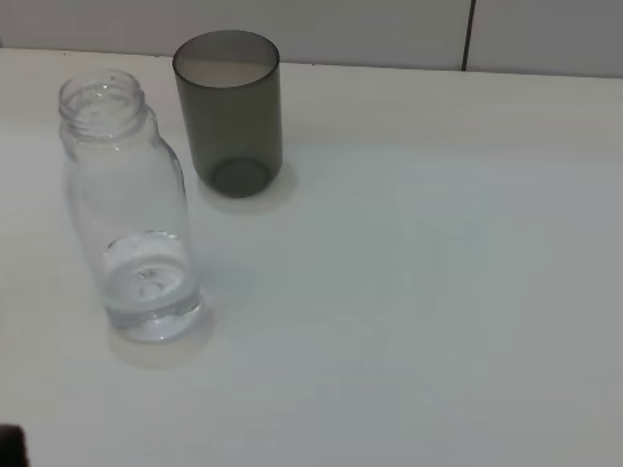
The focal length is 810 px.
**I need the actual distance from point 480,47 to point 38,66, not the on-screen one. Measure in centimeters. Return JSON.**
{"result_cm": 35.4}

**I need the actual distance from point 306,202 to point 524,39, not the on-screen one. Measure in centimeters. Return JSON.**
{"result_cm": 23.3}

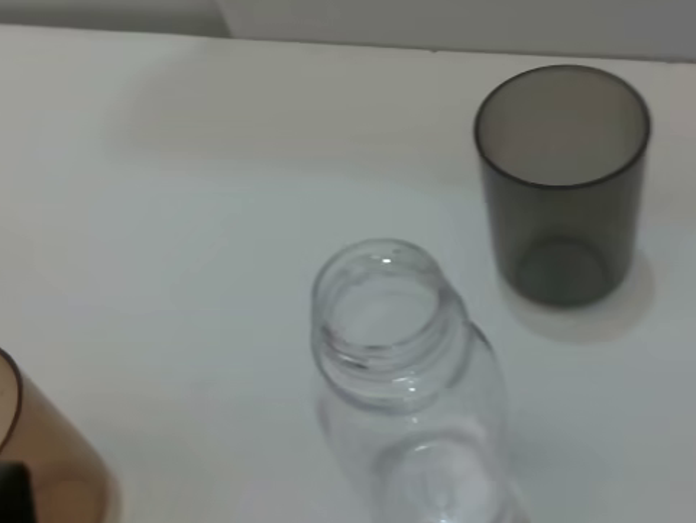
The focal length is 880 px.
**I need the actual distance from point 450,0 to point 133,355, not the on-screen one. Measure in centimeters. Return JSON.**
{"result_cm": 26.2}

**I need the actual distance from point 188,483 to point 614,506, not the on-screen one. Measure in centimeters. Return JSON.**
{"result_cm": 17.9}

